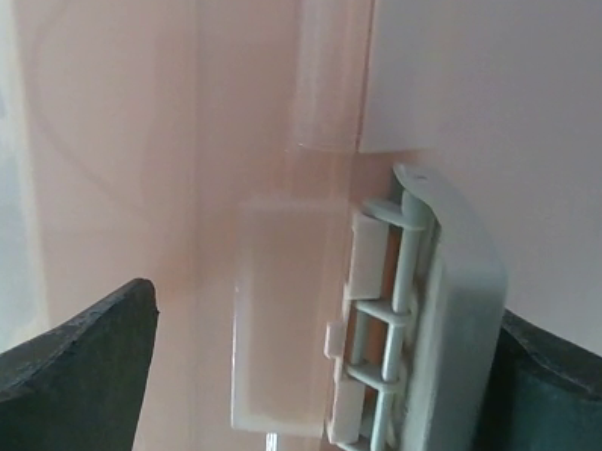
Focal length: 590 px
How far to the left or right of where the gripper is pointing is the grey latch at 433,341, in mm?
24 millimeters right.
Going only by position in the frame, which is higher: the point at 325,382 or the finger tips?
The finger tips.
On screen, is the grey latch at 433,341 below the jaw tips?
Yes.
